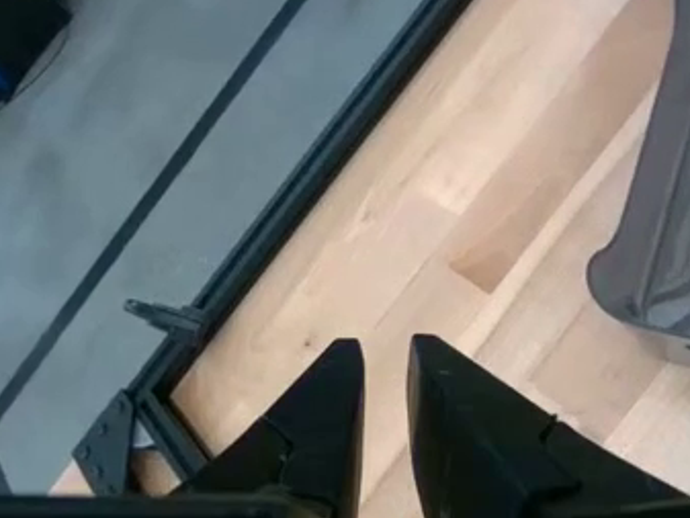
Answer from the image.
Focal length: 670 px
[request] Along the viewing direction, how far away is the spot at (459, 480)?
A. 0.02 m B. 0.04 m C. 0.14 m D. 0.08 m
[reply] D
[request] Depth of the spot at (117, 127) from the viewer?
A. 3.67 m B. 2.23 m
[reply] B
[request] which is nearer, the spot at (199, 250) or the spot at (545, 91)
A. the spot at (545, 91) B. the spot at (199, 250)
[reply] A
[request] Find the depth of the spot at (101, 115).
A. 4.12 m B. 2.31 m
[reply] B
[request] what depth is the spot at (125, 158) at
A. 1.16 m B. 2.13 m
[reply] B
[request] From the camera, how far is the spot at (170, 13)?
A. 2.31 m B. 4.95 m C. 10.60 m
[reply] A
